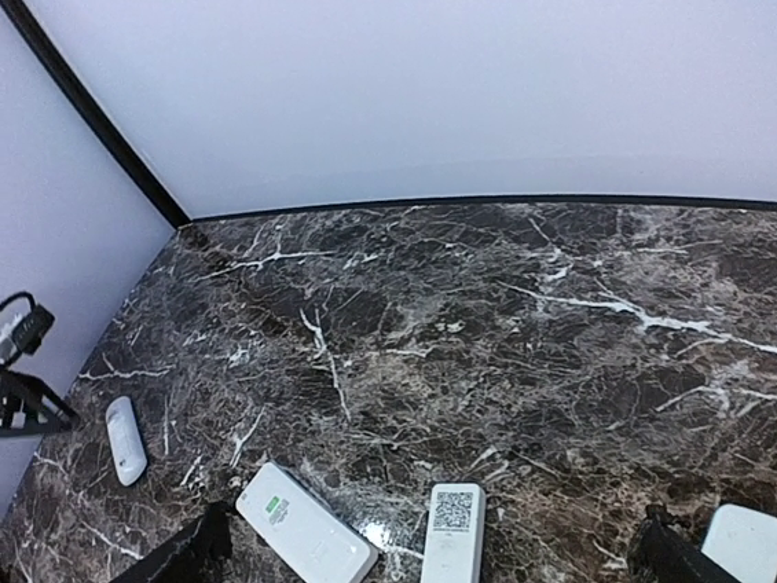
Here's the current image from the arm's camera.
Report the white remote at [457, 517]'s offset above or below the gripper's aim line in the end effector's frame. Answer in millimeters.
down 166
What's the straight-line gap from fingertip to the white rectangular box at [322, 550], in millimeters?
269
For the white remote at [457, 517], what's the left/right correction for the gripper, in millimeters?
right 19
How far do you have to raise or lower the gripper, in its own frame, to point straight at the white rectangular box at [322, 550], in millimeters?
down 211
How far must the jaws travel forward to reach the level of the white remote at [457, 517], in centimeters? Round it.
15
